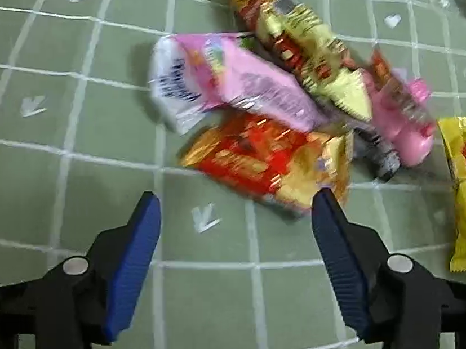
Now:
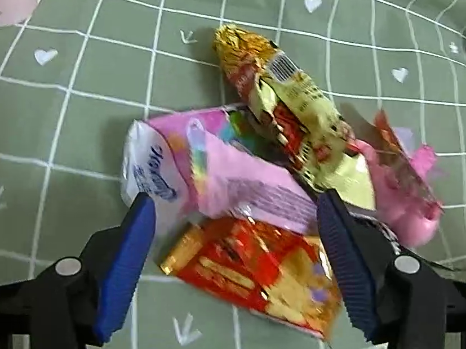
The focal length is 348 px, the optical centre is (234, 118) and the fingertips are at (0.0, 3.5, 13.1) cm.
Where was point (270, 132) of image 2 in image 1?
[275, 52]
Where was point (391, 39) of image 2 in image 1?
out of view
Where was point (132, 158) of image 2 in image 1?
[158, 66]
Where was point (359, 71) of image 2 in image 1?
[355, 17]
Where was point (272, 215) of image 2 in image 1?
[281, 112]
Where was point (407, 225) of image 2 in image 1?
[403, 142]
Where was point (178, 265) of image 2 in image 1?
[197, 158]
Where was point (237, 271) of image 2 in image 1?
[251, 157]
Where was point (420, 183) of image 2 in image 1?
[415, 106]
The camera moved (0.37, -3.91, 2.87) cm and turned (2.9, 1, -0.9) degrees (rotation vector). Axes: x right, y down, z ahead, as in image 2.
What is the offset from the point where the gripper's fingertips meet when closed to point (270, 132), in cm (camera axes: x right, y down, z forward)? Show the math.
In image 1: (275, 52)
Lens distortion: small
With the camera's turn undone = (275, 52) rotated by (-2.9, -1, 0.9) degrees = (269, 71)
Parallax in y = 71 - 132 = -61 px
Pixels from centre = 71 - 118 = -47 px
Depth = (focal length * move down - pixels from centre * move ahead) / parallax = (348 * (-3.91) - (-47) * 2.87) / (-61) = (-1360.68 - (-134.89)) / (-61) = -1225.79 / (-61) = 20.1 cm
Right of the camera = (x - centre x) * depth / focal length = (270 - 234) * 20.1 / 348 = 2.1 cm
Down from the camera = (y - centre y) * depth / focal length = (132 - 118) * 20.1 / 348 = 0.8 cm
Offset = (right, down, depth) - fingertips = (2.1, 0.8, 20.1) - (0.0, 3.5, 13.1) = (2.1, -2.7, 7.0) cm
Between the fingers? no
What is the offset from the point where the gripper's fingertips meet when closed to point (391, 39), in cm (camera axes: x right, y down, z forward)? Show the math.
In image 1: out of view, so can't triangulate
Depth by eye ~ 30.1 cm
Right of the camera ~ 15.0 cm
Down from the camera ~ -7.6 cm
Offset = (right, down, depth) - fingertips = (15.0, -7.6, 30.1) - (0.0, 3.5, 13.1) = (15.0, -11.1, 17.0) cm
Between the fingers? no
